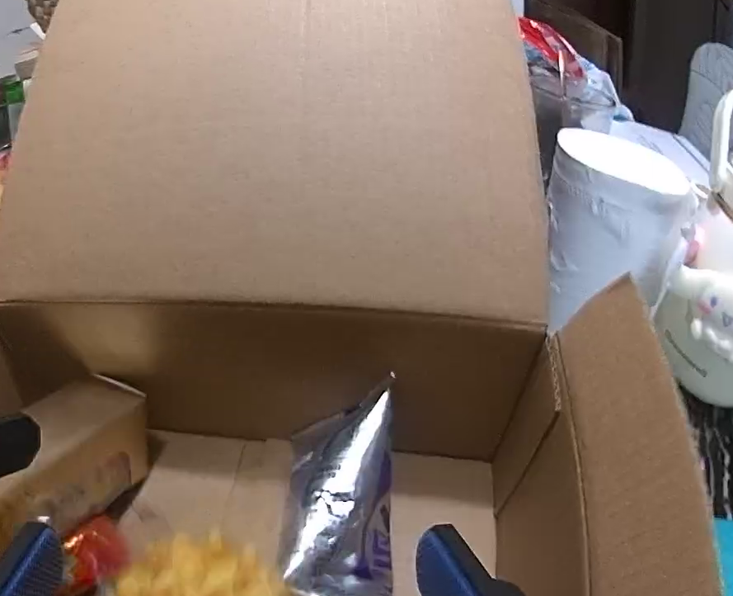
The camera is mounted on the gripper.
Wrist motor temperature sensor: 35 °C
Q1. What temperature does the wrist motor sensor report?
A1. 35 °C

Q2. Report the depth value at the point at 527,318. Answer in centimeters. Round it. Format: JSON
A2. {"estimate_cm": 17}

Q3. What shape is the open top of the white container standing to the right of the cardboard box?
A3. Round, seen as an oval

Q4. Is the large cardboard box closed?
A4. No

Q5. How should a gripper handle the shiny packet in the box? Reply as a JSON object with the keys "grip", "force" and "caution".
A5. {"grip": "pinch across the narrow sides", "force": "gentle", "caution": "avoid crushing or puncturing the packet"}

